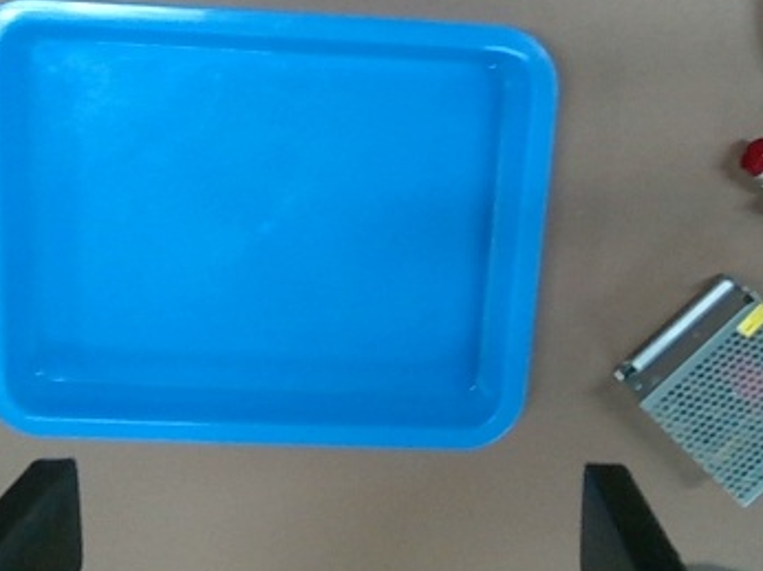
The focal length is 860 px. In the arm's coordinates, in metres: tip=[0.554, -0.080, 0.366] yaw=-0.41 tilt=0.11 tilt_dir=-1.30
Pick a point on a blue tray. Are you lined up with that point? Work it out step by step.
Blue tray: pixel (261, 223)
Spot straight below the gripper: (324, 184)
Error right in the image ≈ -0.040 m
Error up in the image ≈ -0.024 m
Image right, in the arm's axes = (cos(yaw), sin(yaw)) = (cos(-0.41), sin(-0.41)) = (0.917, -0.399)
Image up, in the arm's axes = (-sin(yaw), cos(yaw)) = (0.399, 0.917)
Move = error right * image right + error up * image up = -0.040 * (0.917, -0.399) + (-0.024) * (0.399, 0.917) = (-0.046, -0.006) m
Goal = tip + move = (0.554, -0.080) + (-0.046, -0.006) = (0.508, -0.086) m
Distance to move = sqrt((-0.046)^2 + (-0.006)^2) = 0.046 m
Lined up (within 0.02 m)? 0.046 >= 0.02, so no
